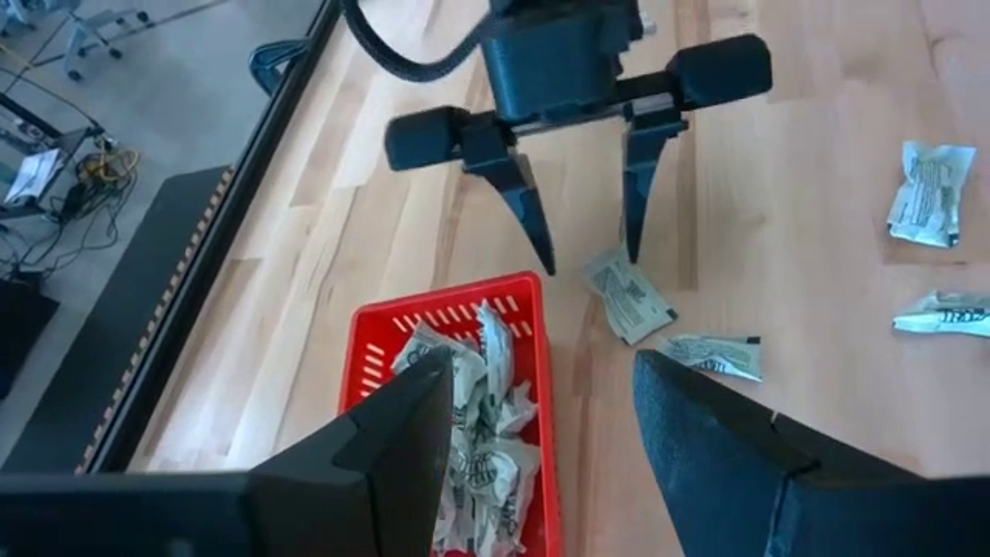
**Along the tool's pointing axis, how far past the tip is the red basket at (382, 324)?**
168 mm

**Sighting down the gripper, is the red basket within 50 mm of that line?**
No

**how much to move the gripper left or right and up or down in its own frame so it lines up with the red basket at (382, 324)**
Left: 78 mm; down: 66 mm

